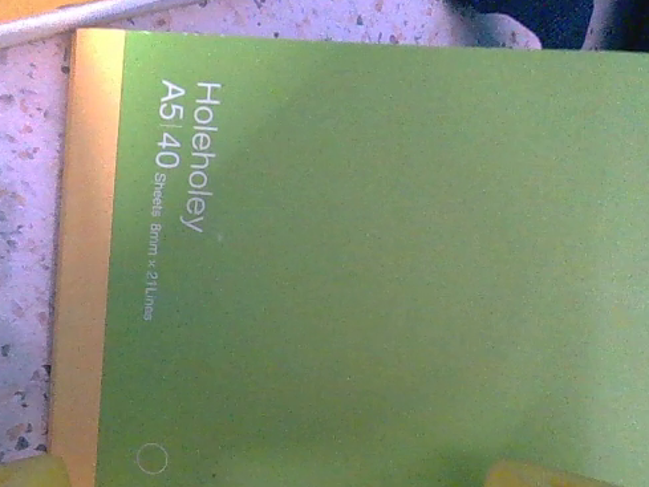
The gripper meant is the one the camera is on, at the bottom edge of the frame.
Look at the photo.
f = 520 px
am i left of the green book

Yes

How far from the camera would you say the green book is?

The green book sits about 0.10 metres away.

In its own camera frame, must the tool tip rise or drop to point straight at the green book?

Looks like up.

